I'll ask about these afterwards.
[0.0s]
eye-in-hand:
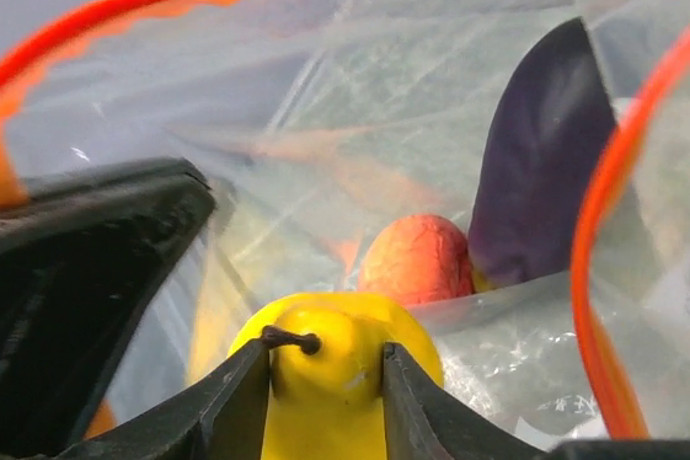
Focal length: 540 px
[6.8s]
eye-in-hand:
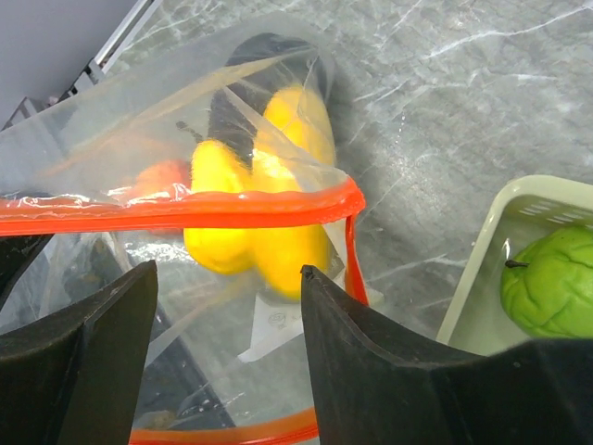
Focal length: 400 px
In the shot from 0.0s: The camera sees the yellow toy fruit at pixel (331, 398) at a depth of 0.14 m.
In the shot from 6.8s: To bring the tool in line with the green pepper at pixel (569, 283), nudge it right.
